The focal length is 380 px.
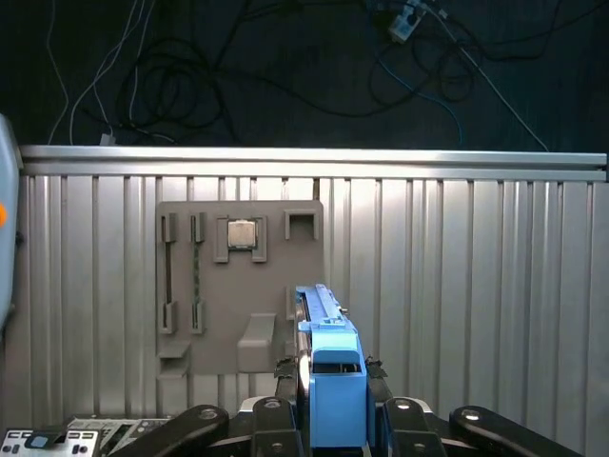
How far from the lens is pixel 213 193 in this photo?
46.9 cm

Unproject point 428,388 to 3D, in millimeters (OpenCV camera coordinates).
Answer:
(160, 200, 482)

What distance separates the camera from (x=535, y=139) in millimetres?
1286

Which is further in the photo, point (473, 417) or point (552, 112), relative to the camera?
point (552, 112)

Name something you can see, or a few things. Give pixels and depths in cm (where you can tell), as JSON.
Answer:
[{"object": "grey fixture board", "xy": [239, 287], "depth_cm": 46.5}, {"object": "ribbed desk", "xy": [457, 287], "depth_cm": 48.0}, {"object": "disk", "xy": [324, 315]}]

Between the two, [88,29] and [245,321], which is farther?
[88,29]

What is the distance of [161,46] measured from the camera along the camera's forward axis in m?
1.25

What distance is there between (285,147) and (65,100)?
0.76 metres

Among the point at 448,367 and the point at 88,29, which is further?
the point at 88,29

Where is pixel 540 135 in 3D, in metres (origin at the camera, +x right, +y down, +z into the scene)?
(0.816, -0.336, 1.285)

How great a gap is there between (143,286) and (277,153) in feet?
0.78

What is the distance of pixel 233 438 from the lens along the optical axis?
100 mm

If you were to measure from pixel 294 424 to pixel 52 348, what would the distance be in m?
0.50

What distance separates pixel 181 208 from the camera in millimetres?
458

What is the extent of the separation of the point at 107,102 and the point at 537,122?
4.810 feet

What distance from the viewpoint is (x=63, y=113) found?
4.121 ft

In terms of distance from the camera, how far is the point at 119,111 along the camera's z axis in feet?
4.12

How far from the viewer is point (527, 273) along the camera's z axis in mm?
482
